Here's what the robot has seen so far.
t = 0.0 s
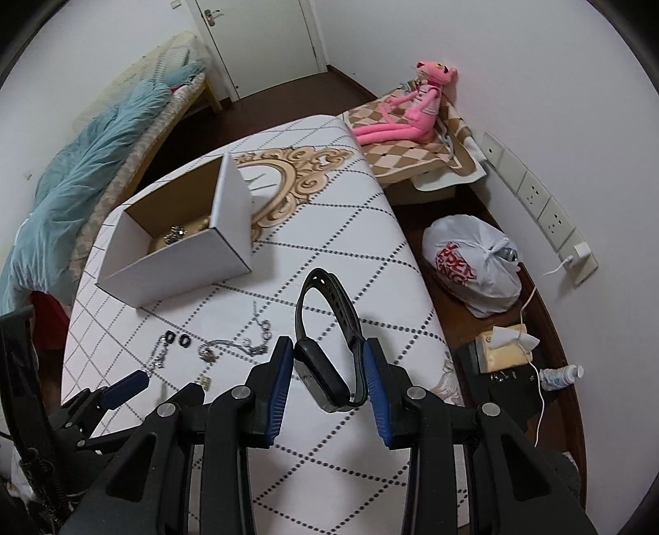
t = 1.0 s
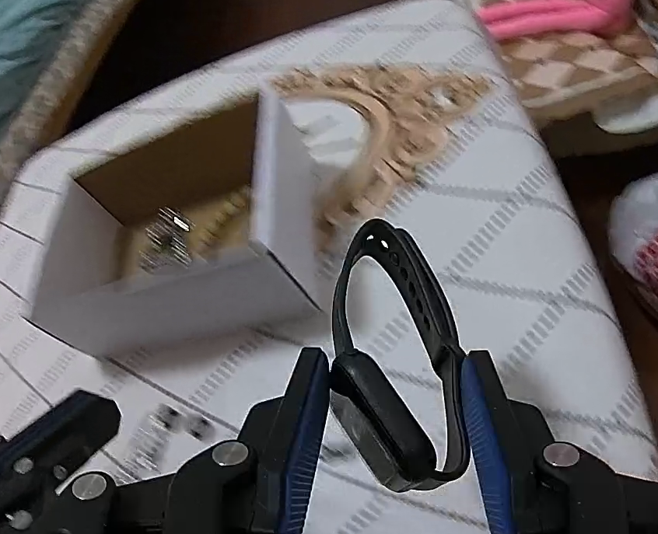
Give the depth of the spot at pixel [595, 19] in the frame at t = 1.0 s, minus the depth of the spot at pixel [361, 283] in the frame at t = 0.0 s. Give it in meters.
0.381 meters.
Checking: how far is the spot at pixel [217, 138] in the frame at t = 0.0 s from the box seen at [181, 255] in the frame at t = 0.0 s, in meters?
Around 1.689 meters.
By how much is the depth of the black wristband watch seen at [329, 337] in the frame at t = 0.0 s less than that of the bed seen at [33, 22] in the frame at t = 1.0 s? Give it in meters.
0.514 meters.
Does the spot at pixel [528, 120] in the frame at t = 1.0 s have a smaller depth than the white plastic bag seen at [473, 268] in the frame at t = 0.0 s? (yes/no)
Yes.
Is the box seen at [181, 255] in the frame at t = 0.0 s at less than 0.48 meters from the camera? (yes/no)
Yes.
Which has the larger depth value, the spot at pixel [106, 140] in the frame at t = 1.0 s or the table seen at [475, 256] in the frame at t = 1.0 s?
The spot at pixel [106, 140] in the frame at t = 1.0 s.
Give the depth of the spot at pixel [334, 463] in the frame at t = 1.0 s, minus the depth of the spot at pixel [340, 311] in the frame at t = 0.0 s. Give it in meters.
0.080 meters.
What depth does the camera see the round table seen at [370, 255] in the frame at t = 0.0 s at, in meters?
Around 0.222 meters.
